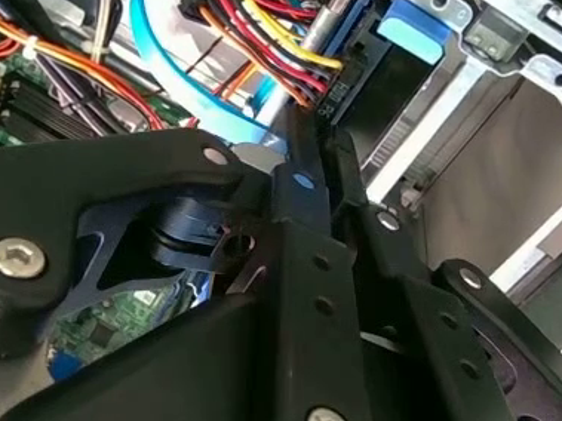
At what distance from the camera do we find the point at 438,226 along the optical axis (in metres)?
0.29

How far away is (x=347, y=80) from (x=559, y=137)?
0.10 m

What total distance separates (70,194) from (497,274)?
12.1cm

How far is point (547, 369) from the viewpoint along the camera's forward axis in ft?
0.34

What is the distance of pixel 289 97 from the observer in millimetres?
164

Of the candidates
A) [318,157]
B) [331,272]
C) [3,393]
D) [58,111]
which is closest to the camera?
[3,393]

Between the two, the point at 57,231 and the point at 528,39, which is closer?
the point at 57,231

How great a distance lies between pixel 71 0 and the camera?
1.008ft

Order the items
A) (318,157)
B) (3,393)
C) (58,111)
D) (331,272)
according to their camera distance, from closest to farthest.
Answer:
(3,393) < (331,272) < (318,157) < (58,111)

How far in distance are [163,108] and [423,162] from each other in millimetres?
146

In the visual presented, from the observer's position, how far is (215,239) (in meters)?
0.12

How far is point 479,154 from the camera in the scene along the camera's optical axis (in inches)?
11.38

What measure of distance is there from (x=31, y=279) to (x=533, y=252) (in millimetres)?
131

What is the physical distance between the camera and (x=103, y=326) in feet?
1.36

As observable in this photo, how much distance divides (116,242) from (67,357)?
37.1 cm

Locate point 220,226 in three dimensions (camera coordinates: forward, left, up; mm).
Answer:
(115, 12, -3)

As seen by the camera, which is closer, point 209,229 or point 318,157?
point 209,229

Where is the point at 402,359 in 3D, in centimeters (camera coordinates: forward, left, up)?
(9.4, -1.9, -2.3)

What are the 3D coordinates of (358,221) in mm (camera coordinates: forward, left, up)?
(125, -16, -2)

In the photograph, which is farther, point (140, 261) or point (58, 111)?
point (58, 111)

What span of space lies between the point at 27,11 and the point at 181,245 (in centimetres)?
16.2

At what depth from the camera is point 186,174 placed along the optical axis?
4.15 inches

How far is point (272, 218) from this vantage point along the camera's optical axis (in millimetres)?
109
